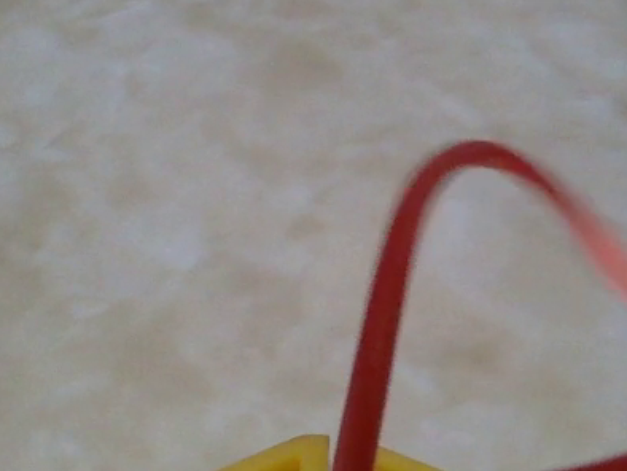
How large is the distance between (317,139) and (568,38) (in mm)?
107

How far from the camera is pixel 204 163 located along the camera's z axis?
23.1cm

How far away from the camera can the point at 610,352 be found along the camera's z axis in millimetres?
190

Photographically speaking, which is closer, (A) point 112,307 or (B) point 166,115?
(A) point 112,307

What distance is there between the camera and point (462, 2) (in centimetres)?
25.5

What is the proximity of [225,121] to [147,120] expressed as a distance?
1.20 inches

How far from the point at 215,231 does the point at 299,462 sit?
143mm

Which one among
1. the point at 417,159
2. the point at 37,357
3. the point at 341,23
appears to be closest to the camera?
the point at 37,357

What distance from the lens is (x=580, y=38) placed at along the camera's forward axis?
242mm

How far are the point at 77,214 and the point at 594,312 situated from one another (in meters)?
0.179

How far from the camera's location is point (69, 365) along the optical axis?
0.663 feet

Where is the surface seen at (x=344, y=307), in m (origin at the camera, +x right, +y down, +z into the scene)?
(0.010, 0.023, 0.203)

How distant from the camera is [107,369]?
0.200 meters

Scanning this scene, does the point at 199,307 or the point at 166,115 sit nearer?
the point at 199,307

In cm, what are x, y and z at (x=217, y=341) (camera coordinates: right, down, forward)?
(-3.1, 3.4, 20.2)

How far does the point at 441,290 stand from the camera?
20.3cm

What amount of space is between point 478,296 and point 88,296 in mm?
129

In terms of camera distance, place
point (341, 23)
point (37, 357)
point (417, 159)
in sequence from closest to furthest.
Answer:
point (37, 357) → point (417, 159) → point (341, 23)

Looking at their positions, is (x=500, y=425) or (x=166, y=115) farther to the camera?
(x=166, y=115)

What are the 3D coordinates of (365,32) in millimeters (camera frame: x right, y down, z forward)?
(21, -81, 252)

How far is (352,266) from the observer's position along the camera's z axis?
209 mm

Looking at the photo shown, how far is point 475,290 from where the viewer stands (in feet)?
0.663
